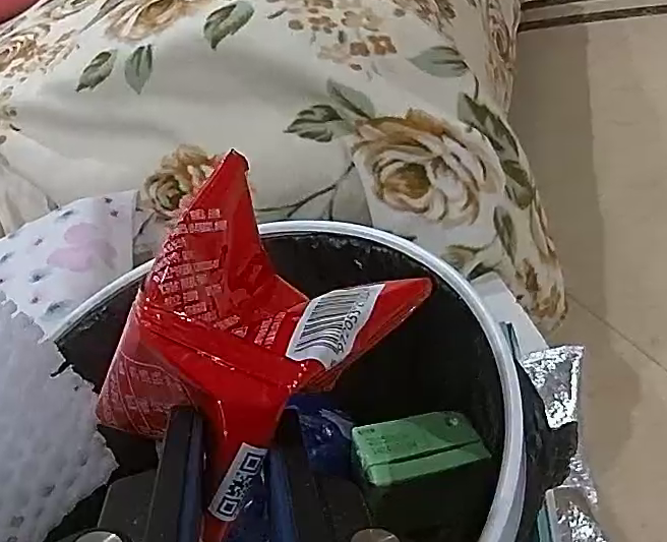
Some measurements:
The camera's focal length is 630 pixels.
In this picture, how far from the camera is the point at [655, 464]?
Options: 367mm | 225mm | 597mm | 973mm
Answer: 597mm
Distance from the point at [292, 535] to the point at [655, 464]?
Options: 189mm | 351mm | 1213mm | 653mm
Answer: 653mm
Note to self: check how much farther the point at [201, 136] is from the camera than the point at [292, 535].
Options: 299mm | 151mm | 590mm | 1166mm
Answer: 590mm
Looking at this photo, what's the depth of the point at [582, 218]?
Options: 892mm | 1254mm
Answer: 892mm
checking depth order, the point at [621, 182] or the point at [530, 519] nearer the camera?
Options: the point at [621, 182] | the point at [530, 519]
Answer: the point at [530, 519]
